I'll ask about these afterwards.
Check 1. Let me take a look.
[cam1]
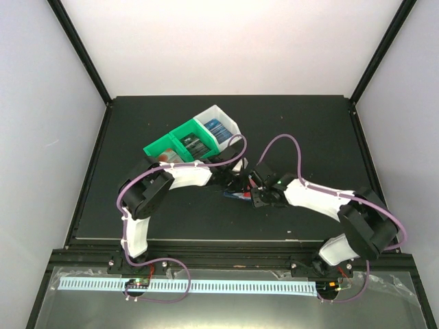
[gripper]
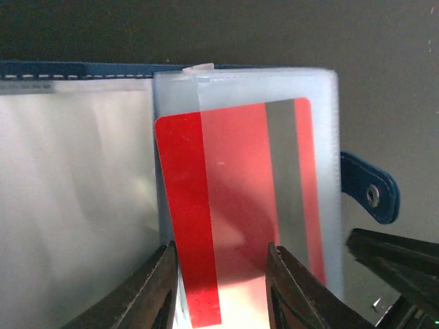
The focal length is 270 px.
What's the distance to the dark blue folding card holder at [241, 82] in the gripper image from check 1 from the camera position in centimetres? 8.3 centimeters
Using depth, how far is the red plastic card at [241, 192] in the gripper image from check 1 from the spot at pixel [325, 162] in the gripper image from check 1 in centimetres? 3.8 centimeters
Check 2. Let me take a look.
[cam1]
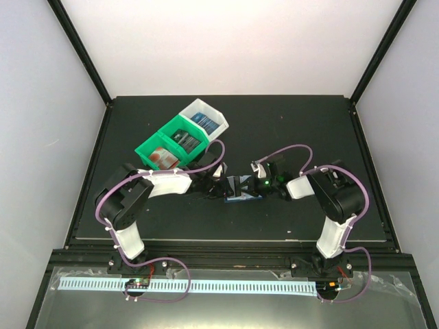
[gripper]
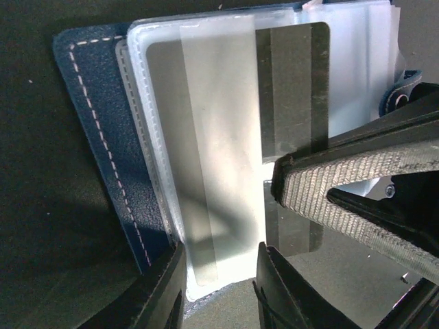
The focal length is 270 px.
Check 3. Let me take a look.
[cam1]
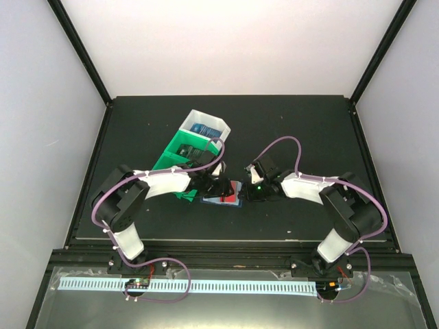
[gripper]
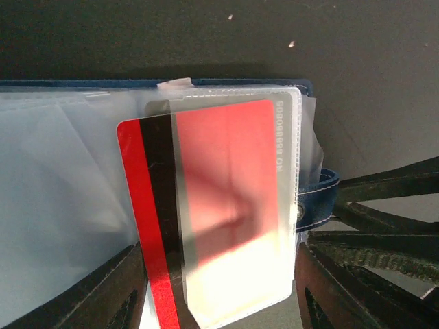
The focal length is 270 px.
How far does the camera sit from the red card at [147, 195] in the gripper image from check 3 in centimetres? 8.1 centimeters
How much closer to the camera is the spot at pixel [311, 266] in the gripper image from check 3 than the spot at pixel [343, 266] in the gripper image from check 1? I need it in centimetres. 10.2 centimeters
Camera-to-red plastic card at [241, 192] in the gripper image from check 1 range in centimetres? 8.8 centimeters
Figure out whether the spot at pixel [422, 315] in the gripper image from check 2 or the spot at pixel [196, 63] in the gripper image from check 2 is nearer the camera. the spot at pixel [196, 63] in the gripper image from check 2
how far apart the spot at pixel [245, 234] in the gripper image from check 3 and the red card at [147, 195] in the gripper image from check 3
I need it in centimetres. 4.1 centimeters
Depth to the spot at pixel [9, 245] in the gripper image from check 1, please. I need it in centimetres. 6.5 centimeters
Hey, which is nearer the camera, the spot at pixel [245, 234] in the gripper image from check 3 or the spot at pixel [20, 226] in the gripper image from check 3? the spot at pixel [20, 226] in the gripper image from check 3
